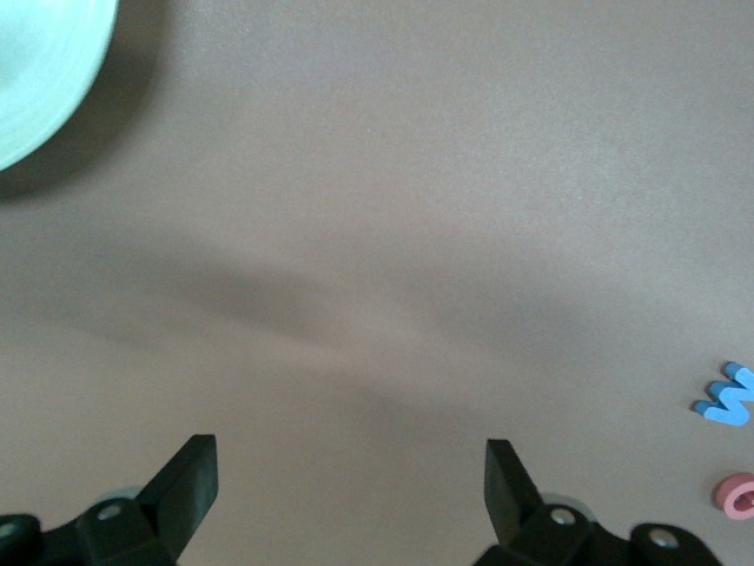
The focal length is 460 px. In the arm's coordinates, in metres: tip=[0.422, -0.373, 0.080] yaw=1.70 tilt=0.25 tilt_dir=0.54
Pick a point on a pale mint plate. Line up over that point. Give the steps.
Pale mint plate: at (53, 40)
Going straight down, the gripper lands at: (344, 353)
Error right in the image ≈ -0.110 m
Error up in the image ≈ 0.150 m
Image right, in the arm's axes = (cos(yaw), sin(yaw)) = (cos(1.70), sin(1.70)) = (-0.129, 0.992)
Image up, in the arm's axes = (-sin(yaw), cos(yaw)) = (-0.992, -0.129)
Move = error right × image right + error up × image up = -0.110 × (-0.129, 0.992) + 0.150 × (-0.992, -0.129) = (-0.135, -0.128) m
Goal = tip + move = (0.422, -0.373) + (-0.135, -0.128) = (0.287, -0.501) m
Length of the move = √((-0.135)² + (-0.128)²) = 0.186 m
Lined up before moving (within 0.02 m)? 0.186 ≥ 0.02, so no
